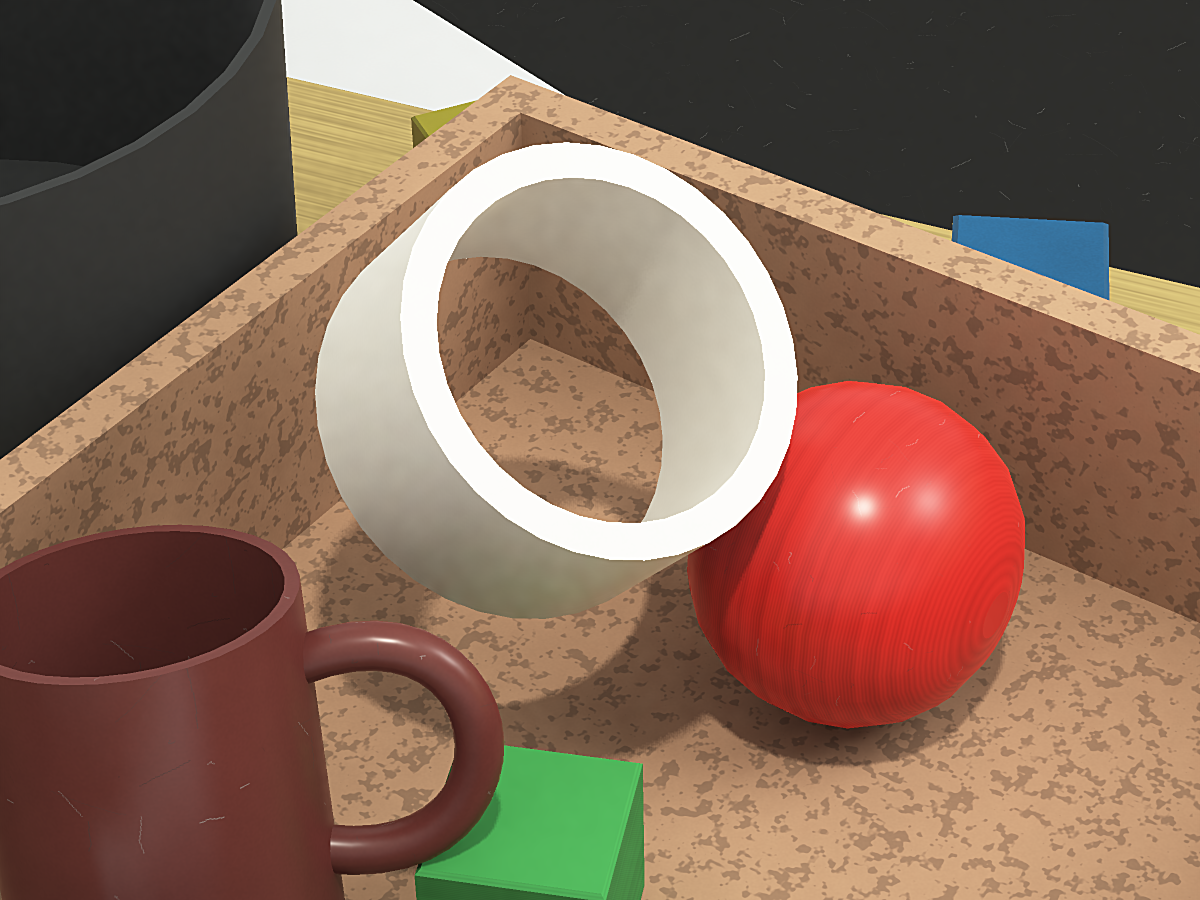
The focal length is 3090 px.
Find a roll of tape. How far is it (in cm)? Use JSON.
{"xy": [670, 316], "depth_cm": 68.6}
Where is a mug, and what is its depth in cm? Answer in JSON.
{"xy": [202, 729], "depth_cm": 58.3}
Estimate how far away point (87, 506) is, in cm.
68.9
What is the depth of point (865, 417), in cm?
67.4
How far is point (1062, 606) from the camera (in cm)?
74.0
